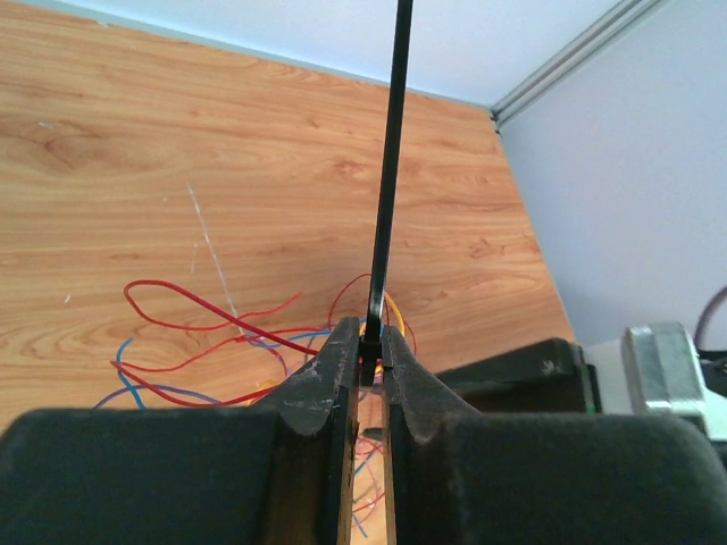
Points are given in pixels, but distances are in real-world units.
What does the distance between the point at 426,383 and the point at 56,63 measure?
1.627ft

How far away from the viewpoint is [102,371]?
0.348 meters

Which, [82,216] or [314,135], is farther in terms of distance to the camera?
[314,135]

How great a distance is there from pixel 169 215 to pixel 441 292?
0.341 m

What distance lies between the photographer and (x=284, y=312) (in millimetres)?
453

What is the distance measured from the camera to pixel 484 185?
734 mm

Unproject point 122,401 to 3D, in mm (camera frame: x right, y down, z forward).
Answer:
(-197, 99, 349)

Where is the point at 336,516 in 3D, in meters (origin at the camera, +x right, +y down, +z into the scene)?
(-0.005, 0.036, 0.065)

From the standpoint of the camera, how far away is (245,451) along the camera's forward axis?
32 mm

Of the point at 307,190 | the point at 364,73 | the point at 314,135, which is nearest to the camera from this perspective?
the point at 307,190

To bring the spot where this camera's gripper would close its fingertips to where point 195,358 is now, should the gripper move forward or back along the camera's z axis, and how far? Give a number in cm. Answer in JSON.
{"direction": "forward", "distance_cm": 24.2}

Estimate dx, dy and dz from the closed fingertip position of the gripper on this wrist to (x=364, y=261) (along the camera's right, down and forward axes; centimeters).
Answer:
(-0.7, -3.6, 38.6)

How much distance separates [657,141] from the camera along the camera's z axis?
67.2cm

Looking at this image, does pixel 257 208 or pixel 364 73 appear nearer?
pixel 257 208

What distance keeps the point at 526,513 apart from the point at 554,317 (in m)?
0.749

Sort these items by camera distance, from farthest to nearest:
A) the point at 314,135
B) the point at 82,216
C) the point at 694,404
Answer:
the point at 314,135 → the point at 82,216 → the point at 694,404

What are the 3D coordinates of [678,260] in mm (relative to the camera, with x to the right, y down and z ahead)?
(464, -24, 660)

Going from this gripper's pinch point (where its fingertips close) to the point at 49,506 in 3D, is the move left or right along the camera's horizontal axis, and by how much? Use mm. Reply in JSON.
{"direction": "left", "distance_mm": 21}

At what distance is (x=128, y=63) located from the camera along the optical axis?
453mm

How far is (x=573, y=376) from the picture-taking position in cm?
24.2

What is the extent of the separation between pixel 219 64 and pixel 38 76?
186 millimetres

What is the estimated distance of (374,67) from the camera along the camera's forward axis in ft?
2.215

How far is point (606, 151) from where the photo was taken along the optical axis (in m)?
0.733

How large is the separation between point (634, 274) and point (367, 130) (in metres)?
0.485

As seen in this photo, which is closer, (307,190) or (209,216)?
(209,216)

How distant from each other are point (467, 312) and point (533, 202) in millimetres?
355

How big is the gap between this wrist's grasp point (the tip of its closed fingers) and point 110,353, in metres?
0.297
